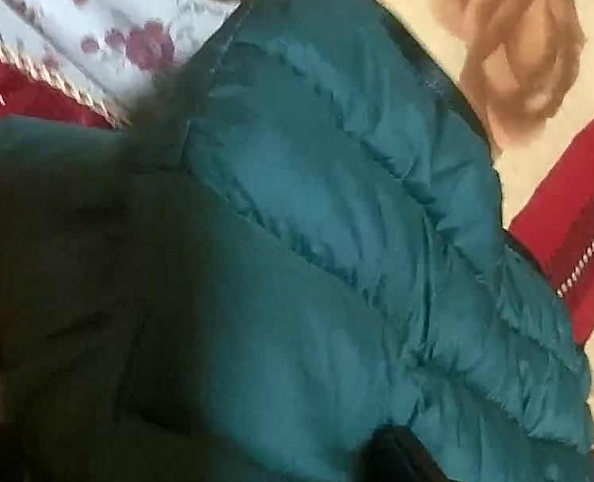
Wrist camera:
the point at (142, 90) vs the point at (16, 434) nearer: point at (16, 434)
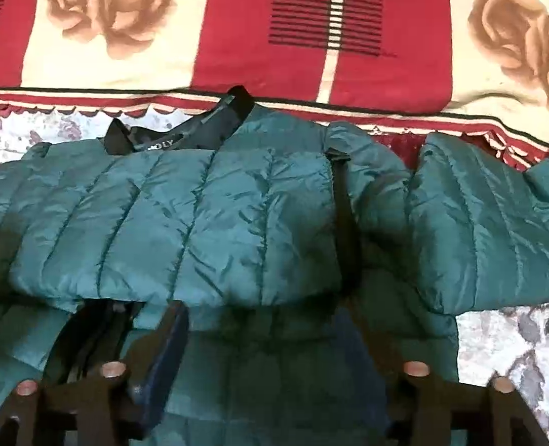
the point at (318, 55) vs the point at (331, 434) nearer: point at (331, 434)
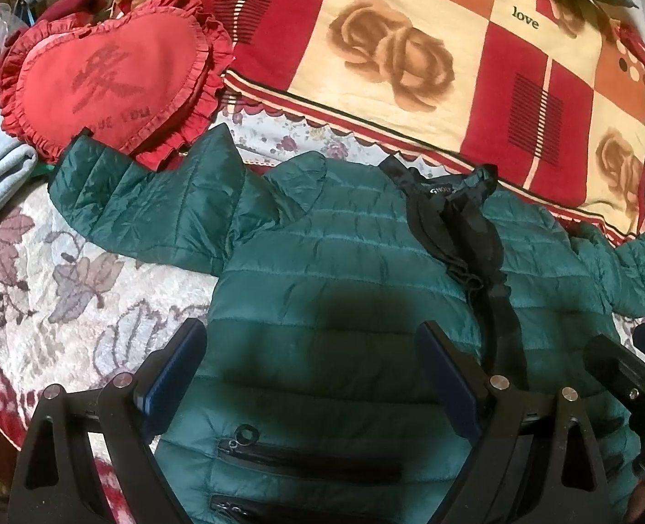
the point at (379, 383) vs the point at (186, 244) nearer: point at (379, 383)
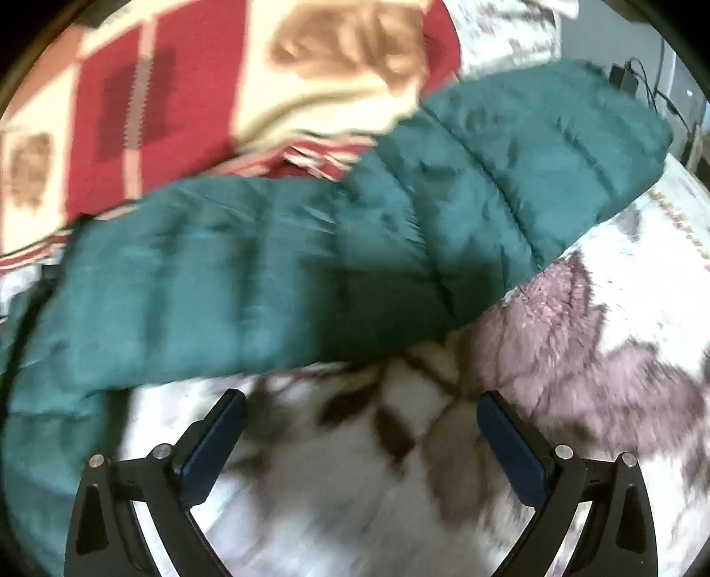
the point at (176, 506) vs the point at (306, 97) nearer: point at (176, 506)
